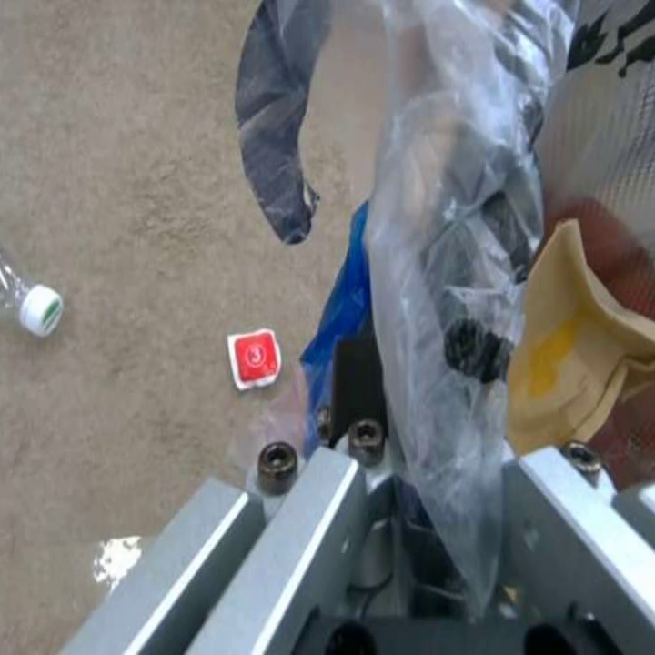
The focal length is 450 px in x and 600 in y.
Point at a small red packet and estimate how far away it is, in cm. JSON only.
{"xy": [253, 351], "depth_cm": 44.1}
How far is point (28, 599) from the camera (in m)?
0.34
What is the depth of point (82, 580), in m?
0.35
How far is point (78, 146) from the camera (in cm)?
47.7
